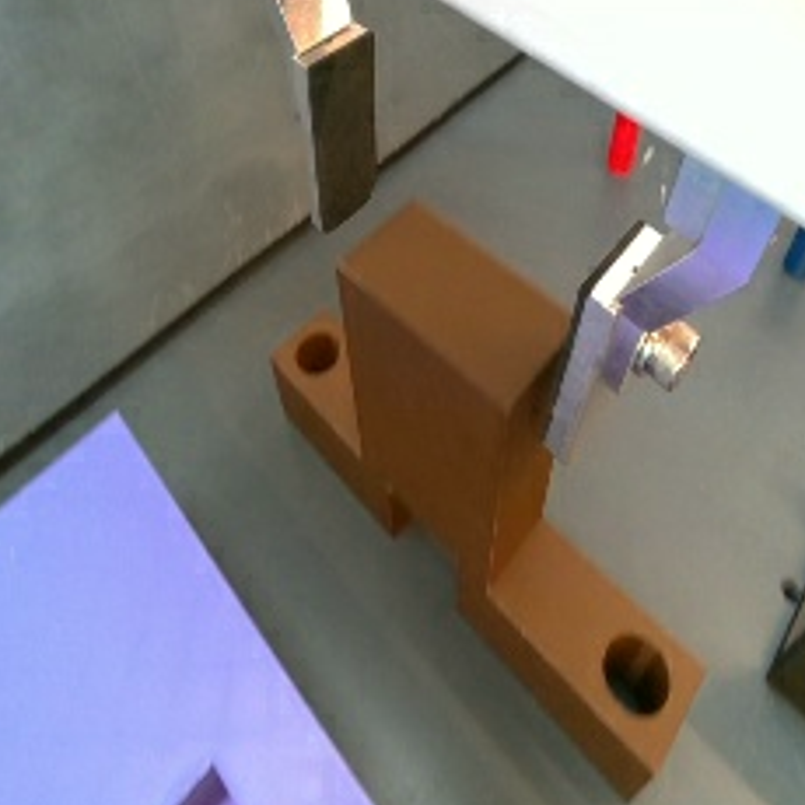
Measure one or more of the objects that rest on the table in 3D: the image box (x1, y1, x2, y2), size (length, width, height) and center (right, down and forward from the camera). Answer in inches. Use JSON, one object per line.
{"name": "brown plastic block", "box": [469, 522, 704, 798], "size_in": [2.5, 1.3, 1.2], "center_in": [2.3, 2.5, 7.0]}

